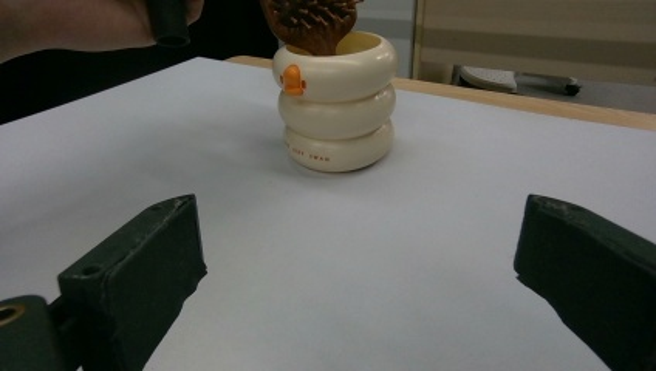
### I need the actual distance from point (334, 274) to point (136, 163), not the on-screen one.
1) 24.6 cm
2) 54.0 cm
1)

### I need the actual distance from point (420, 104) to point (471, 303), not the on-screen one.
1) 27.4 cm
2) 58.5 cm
1)

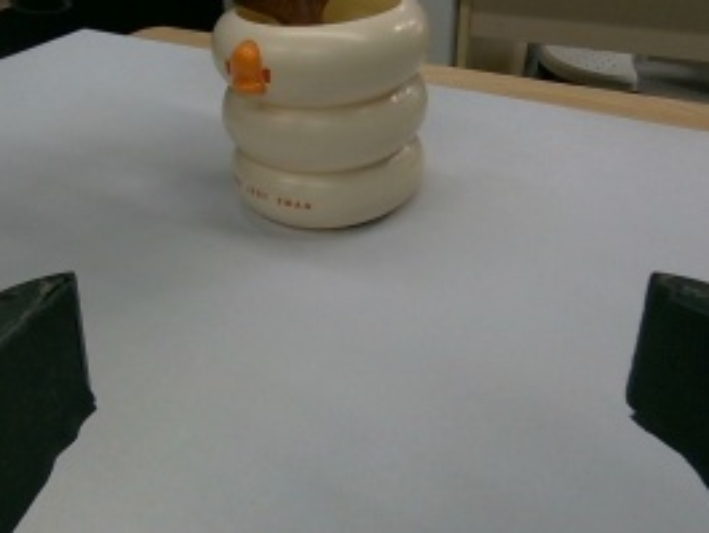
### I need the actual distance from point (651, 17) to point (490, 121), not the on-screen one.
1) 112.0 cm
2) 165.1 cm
1)

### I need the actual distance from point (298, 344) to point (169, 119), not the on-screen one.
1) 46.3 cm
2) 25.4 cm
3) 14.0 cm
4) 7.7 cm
2)

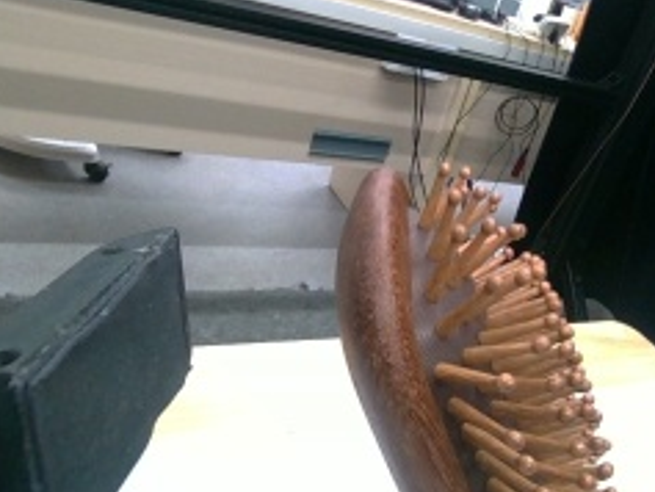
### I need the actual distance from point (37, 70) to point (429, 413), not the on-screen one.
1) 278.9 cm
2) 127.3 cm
2)

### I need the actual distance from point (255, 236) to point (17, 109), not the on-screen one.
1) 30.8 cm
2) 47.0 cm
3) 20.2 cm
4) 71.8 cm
4)

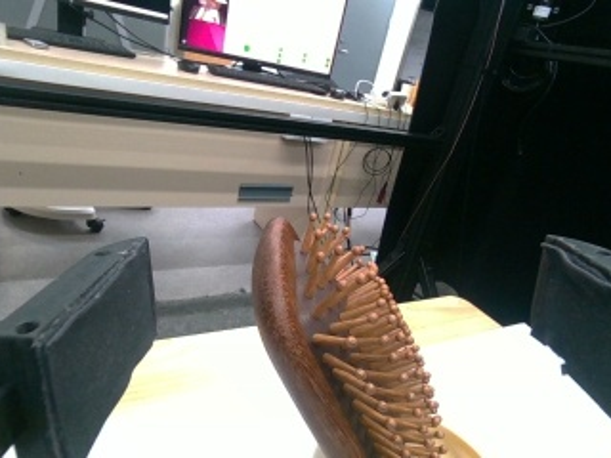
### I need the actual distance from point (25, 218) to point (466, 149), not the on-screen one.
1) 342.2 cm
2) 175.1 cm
2)

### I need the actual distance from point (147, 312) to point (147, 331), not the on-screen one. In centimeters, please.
0.4 cm

